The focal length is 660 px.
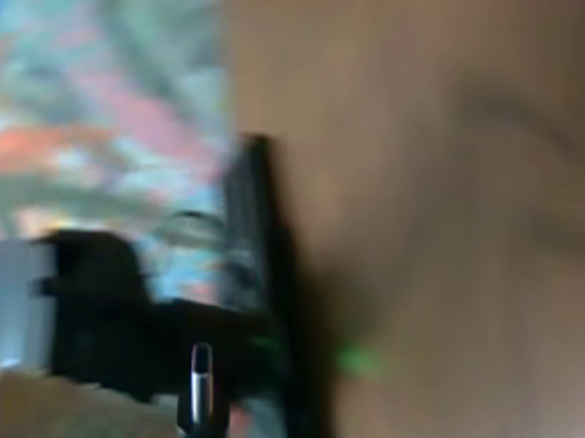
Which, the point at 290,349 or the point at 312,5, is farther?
the point at 312,5

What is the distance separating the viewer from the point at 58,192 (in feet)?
3.533

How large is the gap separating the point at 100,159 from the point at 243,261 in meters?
0.641

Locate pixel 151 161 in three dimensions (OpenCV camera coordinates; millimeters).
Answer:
(-229, -92, 1058)

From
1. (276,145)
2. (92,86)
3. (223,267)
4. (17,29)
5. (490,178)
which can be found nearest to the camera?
(490,178)

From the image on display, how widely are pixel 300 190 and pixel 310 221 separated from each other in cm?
3.2

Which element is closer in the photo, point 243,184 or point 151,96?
point 243,184

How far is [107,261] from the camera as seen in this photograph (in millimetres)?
370

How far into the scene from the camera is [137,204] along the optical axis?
3.690 ft

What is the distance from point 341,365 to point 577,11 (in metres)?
0.215

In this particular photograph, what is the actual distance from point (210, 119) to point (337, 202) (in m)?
0.595

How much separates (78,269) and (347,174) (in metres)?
0.186

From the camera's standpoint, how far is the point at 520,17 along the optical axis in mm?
355

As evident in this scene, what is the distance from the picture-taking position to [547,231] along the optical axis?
0.303 metres

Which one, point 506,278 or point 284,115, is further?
point 284,115

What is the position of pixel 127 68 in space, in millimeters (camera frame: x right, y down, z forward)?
(-233, -212, 923)

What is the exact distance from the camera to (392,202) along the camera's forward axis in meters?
0.398

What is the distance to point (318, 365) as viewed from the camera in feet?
1.352

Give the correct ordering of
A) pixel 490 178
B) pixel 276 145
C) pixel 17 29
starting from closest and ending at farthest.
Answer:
pixel 490 178 < pixel 276 145 < pixel 17 29

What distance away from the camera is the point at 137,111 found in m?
0.979

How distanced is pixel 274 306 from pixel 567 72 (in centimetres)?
21.0

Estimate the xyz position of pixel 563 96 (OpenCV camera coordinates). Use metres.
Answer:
(0.117, -0.053, 0.319)

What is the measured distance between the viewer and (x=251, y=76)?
2.073ft
